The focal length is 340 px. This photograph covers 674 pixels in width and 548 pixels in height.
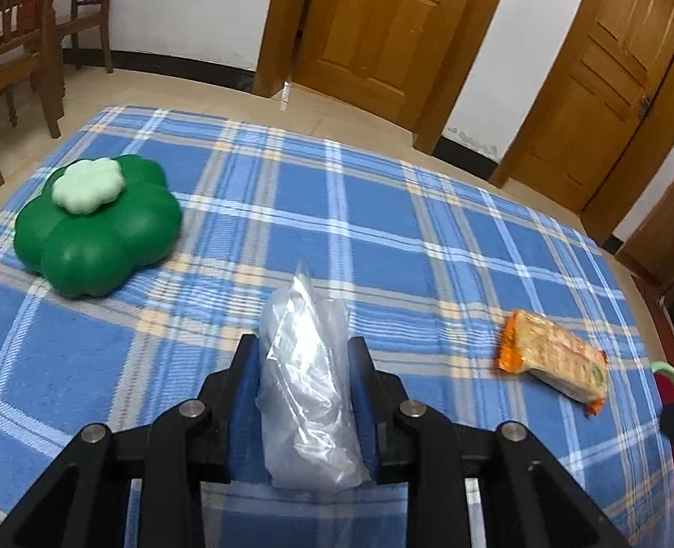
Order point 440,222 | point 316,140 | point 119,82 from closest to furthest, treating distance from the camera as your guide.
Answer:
point 440,222 < point 316,140 < point 119,82

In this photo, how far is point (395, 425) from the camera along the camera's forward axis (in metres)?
0.075

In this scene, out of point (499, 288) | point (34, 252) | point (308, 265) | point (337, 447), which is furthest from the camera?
point (499, 288)

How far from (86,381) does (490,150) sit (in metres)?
1.824

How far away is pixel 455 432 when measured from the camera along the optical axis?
2.71 inches

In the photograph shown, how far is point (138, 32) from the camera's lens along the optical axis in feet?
4.276

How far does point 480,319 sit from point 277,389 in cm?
14.1

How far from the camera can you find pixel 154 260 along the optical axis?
0.146 m

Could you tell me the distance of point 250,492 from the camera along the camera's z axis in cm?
10.3

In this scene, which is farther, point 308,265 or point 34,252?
point 308,265

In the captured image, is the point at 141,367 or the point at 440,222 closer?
the point at 141,367

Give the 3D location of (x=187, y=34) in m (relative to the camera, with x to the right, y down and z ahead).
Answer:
(-0.769, -1.276, 1.332)

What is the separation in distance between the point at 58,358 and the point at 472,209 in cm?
30.6

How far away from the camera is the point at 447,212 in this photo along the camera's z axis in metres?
0.258

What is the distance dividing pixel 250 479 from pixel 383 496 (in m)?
0.053

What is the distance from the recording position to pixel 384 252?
0.672ft

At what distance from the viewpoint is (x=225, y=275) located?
0.161m

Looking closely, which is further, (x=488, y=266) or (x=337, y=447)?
(x=488, y=266)

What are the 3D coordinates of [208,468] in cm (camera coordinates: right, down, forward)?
(-2.7, 4.3, 6.1)

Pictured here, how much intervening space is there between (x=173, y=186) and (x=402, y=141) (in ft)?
5.358

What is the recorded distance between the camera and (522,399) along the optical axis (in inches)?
6.44

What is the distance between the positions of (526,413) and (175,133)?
0.309 metres

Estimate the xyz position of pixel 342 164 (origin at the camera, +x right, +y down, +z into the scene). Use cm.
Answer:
(0.5, -8.6, 25.6)
